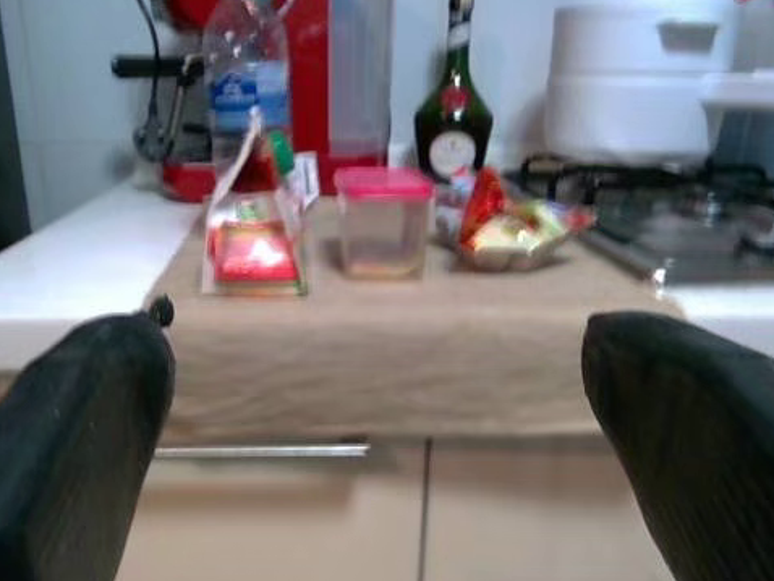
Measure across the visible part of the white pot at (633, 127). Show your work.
Real size ≈ 8.9 cm
Edges: (633, 75), (633, 164)
Size in the image = 164 - 75 = 89 px
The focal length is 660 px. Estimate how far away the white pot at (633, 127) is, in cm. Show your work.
Depth = focal length · real size / size in the image = 660 · 8.9 / 89 = 66.0 cm
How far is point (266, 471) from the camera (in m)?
0.438
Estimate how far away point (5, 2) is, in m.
0.839
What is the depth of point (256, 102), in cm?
46.7
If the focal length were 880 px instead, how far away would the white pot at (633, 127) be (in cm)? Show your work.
Depth = focal length · real size / size in the image = 880 · 8.9 / 89 = 88.0 cm
